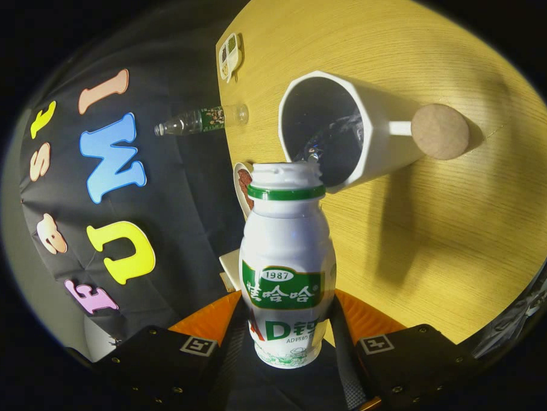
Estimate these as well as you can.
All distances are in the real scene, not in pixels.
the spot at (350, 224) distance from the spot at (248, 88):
38.3 centimeters
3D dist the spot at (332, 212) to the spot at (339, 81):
21.6 centimeters
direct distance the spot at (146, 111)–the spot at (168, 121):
41.1 centimeters
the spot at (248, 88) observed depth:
36.3 centimeters
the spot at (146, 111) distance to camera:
56.3 centimeters
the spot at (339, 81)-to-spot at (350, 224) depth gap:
16.8 centimeters
